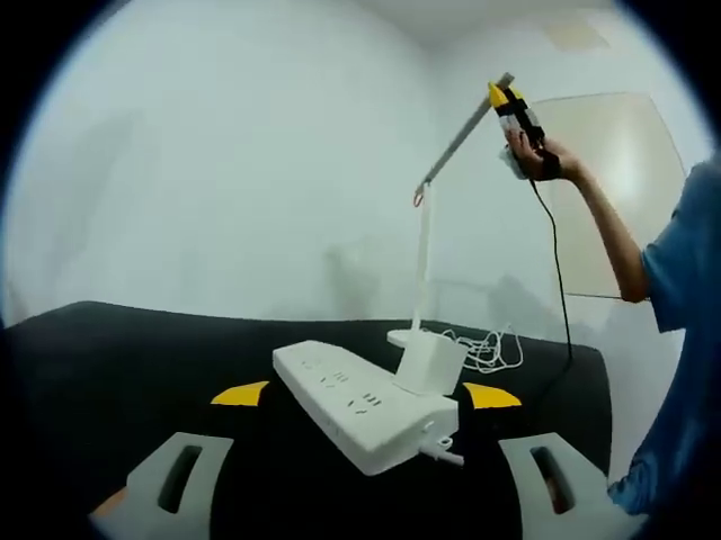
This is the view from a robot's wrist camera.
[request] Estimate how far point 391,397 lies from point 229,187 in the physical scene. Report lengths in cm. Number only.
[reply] 58.5
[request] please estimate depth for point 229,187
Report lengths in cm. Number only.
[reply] 49.7
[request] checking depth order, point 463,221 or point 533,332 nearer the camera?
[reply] point 533,332
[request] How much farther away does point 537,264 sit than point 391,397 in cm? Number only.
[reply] 47.1
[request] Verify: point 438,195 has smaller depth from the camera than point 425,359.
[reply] Nope
